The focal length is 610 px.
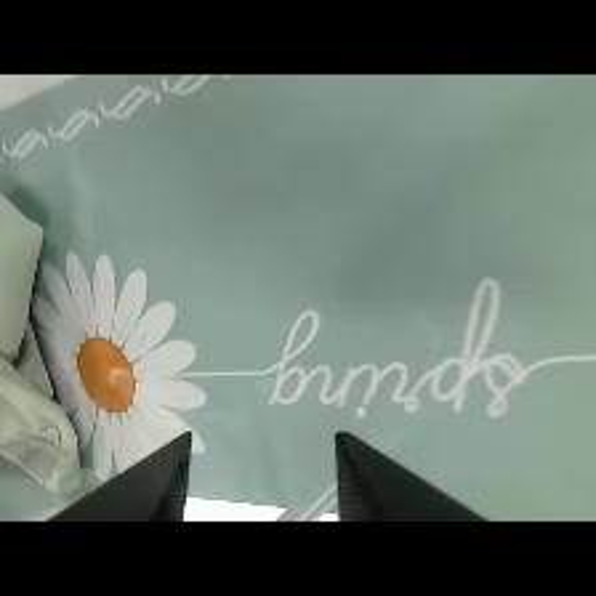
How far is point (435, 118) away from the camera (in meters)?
0.19

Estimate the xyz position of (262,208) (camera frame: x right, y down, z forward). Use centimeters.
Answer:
(0.1, -4.7, 23.3)

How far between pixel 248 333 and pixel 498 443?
103mm

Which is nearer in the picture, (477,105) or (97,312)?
(477,105)

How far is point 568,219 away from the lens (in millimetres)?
177

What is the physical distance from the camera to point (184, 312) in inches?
10.52

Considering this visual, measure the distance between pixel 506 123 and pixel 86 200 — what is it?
0.601 feet

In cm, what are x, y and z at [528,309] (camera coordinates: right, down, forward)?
(8.3, -0.7, 18.9)

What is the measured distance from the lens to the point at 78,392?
12.55 inches

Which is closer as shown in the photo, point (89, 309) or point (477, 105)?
point (477, 105)

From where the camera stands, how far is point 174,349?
10.85 inches

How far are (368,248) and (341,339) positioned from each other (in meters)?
0.04

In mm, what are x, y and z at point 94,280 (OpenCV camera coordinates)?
(-79, -24, 292)

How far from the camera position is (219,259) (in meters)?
0.25

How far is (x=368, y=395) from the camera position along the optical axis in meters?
0.23

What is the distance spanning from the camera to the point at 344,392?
23.2cm

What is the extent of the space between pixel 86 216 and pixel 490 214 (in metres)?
0.18

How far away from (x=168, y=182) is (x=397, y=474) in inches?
6.19

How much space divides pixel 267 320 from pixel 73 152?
122mm

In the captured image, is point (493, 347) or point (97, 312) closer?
point (493, 347)

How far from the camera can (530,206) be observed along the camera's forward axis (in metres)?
0.18
